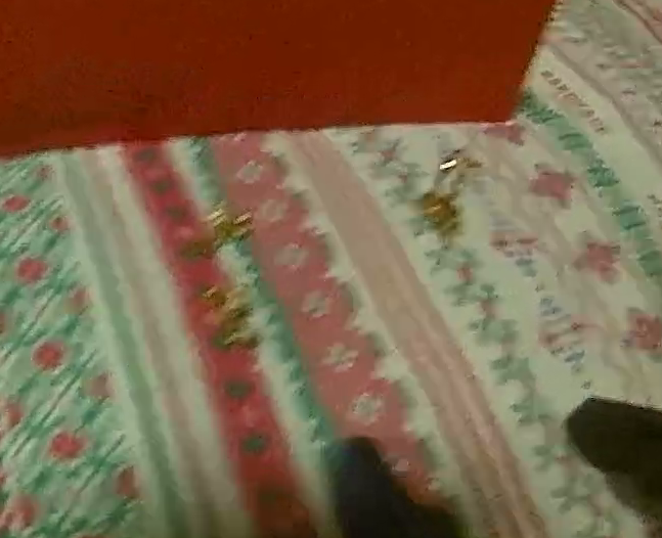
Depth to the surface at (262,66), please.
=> 163 mm
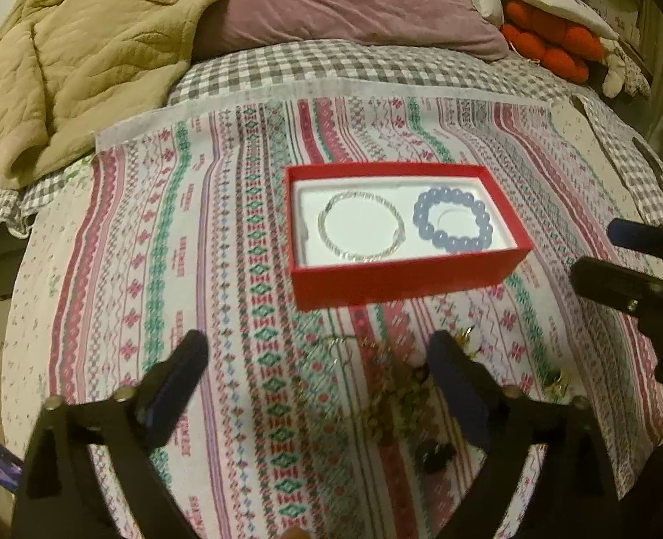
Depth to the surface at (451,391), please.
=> 87 mm
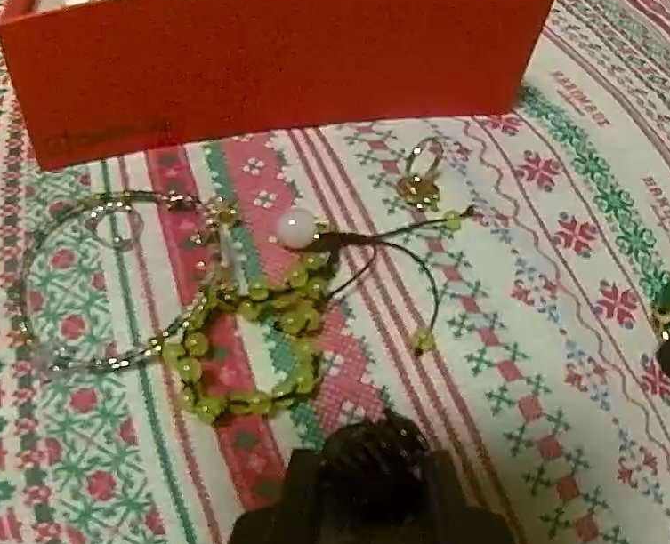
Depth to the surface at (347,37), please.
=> 162 mm
